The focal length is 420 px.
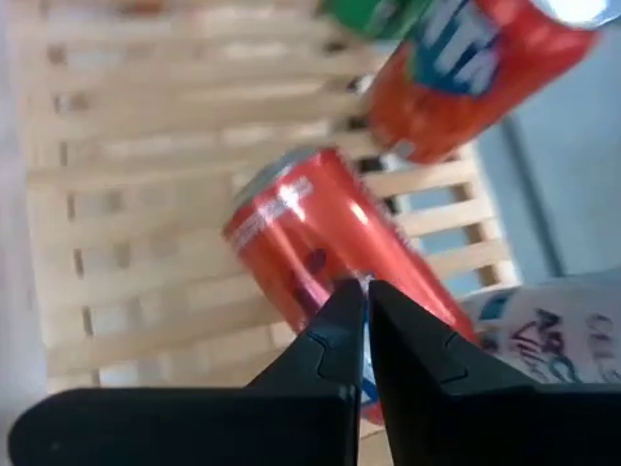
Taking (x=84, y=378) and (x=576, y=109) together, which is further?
(x=576, y=109)

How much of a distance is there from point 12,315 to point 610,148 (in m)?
2.181

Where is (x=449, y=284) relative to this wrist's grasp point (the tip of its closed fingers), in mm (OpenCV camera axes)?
(65, 13, 136)

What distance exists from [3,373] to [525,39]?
1.276ft

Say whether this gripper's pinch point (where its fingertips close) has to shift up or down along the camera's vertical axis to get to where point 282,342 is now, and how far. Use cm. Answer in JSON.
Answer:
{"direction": "down", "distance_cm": 3.7}

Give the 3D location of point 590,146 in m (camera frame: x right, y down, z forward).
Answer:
(1.225, -0.376, 1.753)

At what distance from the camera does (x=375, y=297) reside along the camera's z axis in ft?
0.303

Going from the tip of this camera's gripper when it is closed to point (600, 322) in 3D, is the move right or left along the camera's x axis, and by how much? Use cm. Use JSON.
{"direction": "right", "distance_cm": 8.3}

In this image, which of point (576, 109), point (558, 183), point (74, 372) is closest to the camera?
point (74, 372)

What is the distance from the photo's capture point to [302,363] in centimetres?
6.4

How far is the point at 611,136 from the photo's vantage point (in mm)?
1803

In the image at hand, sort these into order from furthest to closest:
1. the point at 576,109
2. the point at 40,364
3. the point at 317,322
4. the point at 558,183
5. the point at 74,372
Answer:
the point at 576,109, the point at 558,183, the point at 40,364, the point at 74,372, the point at 317,322

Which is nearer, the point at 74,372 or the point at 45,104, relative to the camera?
the point at 74,372

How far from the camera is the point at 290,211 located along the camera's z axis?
14.5 centimetres

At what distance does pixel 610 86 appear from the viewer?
1.889 meters

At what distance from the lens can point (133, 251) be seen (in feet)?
0.670

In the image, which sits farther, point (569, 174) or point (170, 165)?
point (569, 174)

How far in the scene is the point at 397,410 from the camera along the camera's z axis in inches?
3.04

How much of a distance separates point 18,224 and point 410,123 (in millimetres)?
316

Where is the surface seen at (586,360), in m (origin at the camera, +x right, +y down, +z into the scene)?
(0.097, 0.045, 0.141)

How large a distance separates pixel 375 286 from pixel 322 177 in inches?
2.42

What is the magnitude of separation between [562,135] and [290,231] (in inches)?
77.19

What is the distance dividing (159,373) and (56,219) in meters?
0.084

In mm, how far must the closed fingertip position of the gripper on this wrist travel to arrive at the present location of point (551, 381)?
100

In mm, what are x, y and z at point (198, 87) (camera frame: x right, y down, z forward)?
(-61, -80, 233)

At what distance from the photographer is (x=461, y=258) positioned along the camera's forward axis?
249mm

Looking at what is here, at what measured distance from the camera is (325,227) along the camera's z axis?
0.145m
